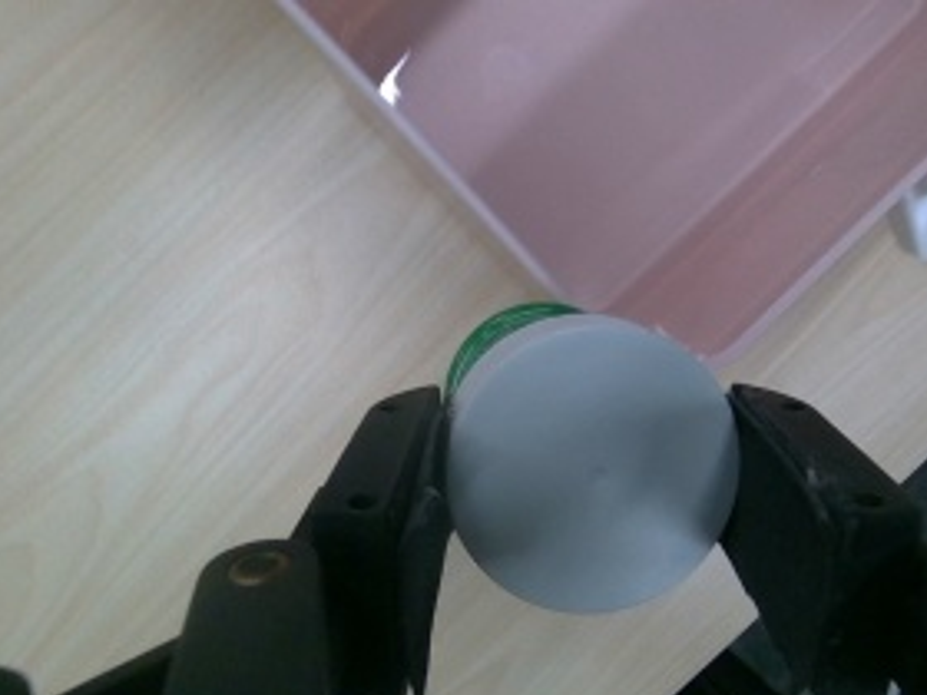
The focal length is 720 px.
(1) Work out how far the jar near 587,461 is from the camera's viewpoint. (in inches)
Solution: It's 3.7 inches away.
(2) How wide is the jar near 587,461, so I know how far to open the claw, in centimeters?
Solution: My estimate is 3.9 centimeters.
